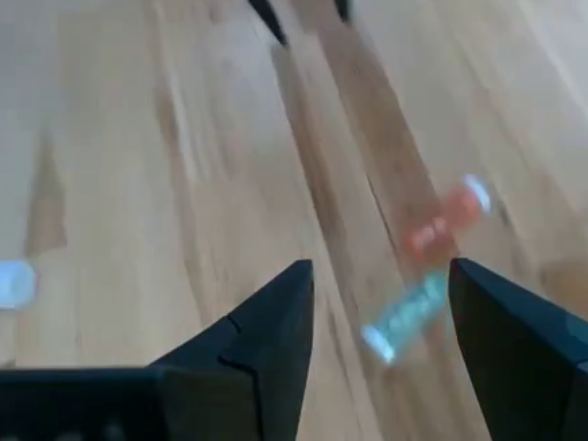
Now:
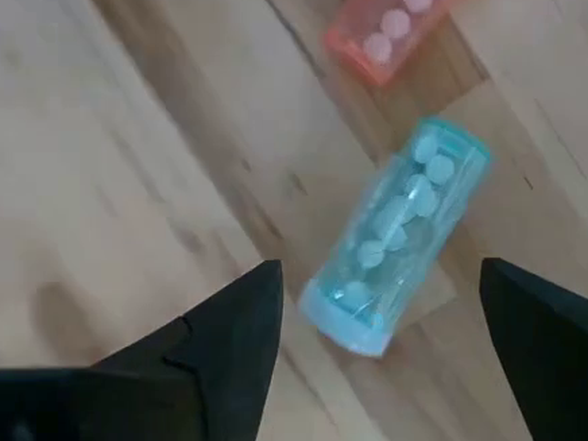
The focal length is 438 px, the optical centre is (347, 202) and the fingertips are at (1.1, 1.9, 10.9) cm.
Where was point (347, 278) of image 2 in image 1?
[382, 330]
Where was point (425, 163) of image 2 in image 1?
[427, 291]
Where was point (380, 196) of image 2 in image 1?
[405, 299]
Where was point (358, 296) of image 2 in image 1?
[385, 336]
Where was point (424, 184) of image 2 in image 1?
[424, 300]
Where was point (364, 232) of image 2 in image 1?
[394, 311]
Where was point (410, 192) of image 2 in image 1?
[418, 301]
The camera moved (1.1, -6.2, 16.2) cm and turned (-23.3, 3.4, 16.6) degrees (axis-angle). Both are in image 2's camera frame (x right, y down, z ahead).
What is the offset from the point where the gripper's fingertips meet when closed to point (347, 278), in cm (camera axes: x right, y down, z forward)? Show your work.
Match in image 1: (382, 330)
Lens distortion: small
Corrected for the turn = (382, 330) rotated by (23.3, -3.4, -16.6) degrees = (364, 139)
Parallax in y = 139 - 278 = -139 px
Pixels from centre = 139 - 202 = -63 px
Depth = (focal length · move down - pixels from centre · move ahead) / parallax = (438 · (-6.2) - (-63) · 16.2) / (-139) = (-2715.6 - (-1020.6)) / (-139) = -1695 / (-139) = 12.2 cm
Right of the camera = (x - centre x) · depth / focal length = (347 - 347) · 12.2 / 438 = 0.0 cm
Down from the camera = (y - centre y) · depth / focal length = (278 - 202) · 12.2 / 438 = 2.1 cm
Offset = (right, down, depth) - fingertips = (0.0, 2.1, 12.2) - (1.1, 1.9, 10.9) = (-1.1, 0.2, 1.3) cm
Between the fingers? maybe
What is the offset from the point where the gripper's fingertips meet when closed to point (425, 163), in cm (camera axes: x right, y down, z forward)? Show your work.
Match in image 1: (427, 291)
Lens distortion: small
Corrected for the turn = (427, 291) rotated by (23.3, -3.4, -16.6) degrees = (397, 90)
Parallax in y = 90 - 163 = -73 px
Pixels from centre = 90 - 202 = -112 px
Depth = (focal length · move down - pixels from centre · move ahead) / parallax = (438 · (-6.2) - (-112) · 16.2) / (-73) = (-2715.6 - (-1814.4)) / (-73) = -901.2 / (-73) = 12.3 cm
Right of the camera = (x - centre x) · depth / focal length = (425 - 347) · 12.3 / 438 = 2.2 cm
Down from the camera = (y - centre y) · depth / focal length = (163 - 202) · 12.3 / 438 = -1.1 cm
Offset = (right, down, depth) - fingertips = (2.2, -1.1, 12.3) - (1.1, 1.9, 10.9) = (1.1, -3.0, 1.4) cm
Between the fingers? no
